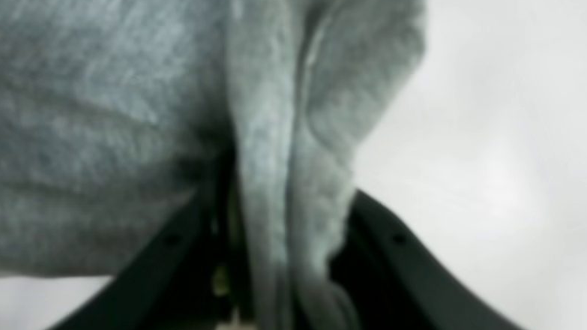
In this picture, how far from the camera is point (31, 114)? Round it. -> about 0.10 metres
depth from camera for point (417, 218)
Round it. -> about 0.11 metres
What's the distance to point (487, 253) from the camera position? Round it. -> about 0.11 metres
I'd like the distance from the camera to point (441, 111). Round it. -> about 0.11 metres
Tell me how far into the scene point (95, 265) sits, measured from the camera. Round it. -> about 0.11 metres
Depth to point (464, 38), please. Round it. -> about 0.11 metres
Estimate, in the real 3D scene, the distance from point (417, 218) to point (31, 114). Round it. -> about 0.10 metres
